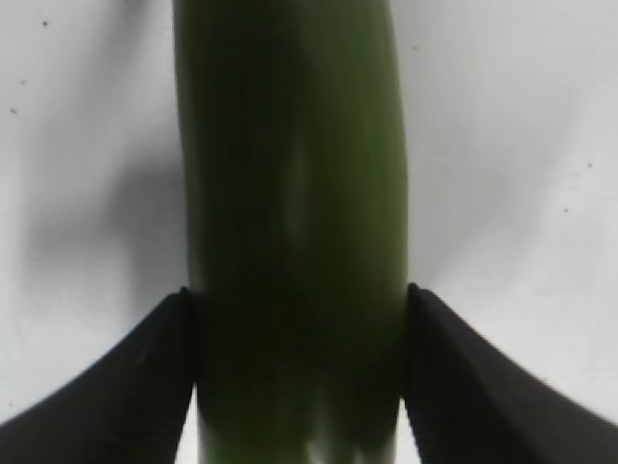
[INFO] shallower of the surface at column 48, row 228 and the surface at column 146, row 405: the surface at column 146, row 405
[INFO] the surface at column 611, row 63 distance to camera: 12.1 cm
[INFO] line length the surface at column 48, row 228 to the surface at column 215, row 461: 7.0 cm
